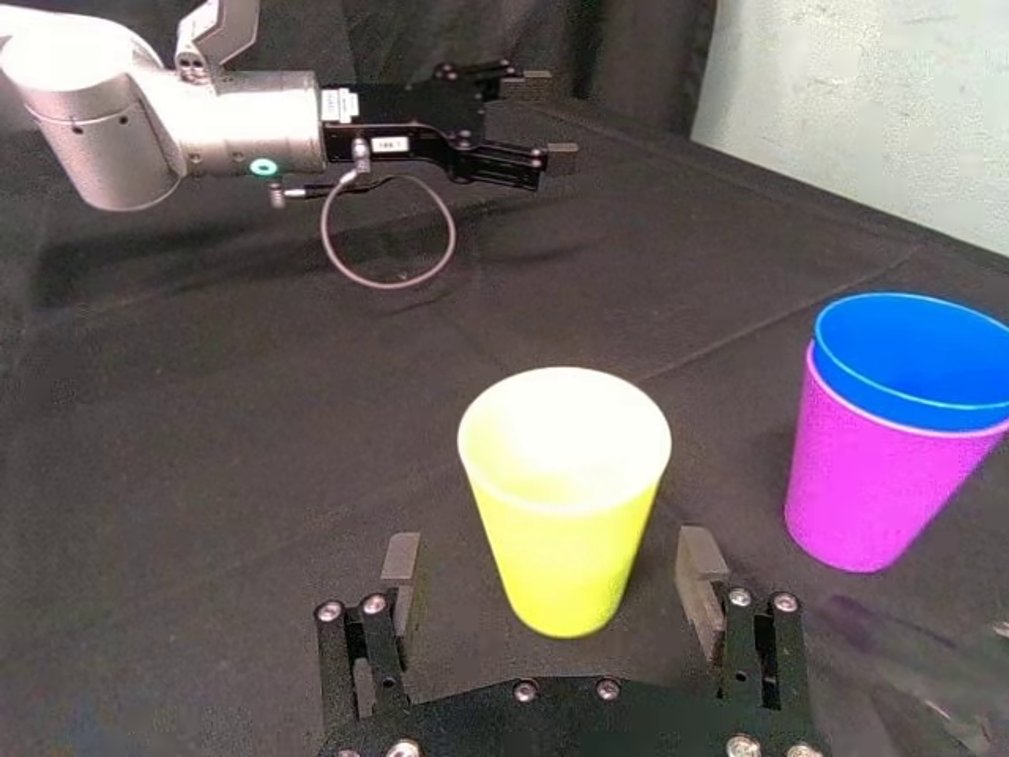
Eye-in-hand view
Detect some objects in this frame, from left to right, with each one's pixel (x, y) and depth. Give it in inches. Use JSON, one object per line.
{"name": "yellow cup", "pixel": [565, 467], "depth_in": 8.6}
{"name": "purple cup", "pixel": [863, 486], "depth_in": 8.0}
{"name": "blue cup", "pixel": [910, 360], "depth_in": 9.0}

